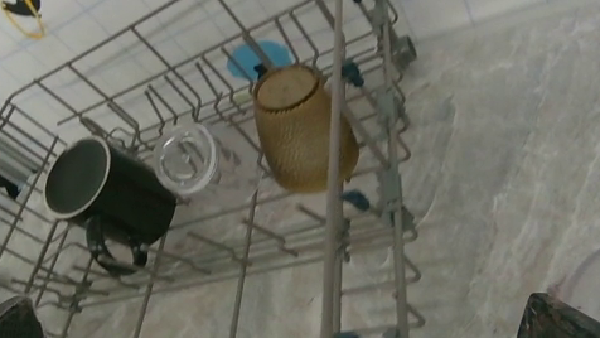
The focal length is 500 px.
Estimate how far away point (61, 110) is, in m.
0.789
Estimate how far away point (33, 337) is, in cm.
9.3
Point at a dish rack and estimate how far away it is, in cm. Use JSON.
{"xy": [337, 28], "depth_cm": 30.3}
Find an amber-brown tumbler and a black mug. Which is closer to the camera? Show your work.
Amber-brown tumbler: pixel (301, 129), depth ≈ 33.9 cm
Black mug: pixel (112, 194), depth ≈ 42.7 cm
Compare the depths: 33.9 < 42.7
Answer: amber-brown tumbler
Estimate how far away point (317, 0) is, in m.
0.483
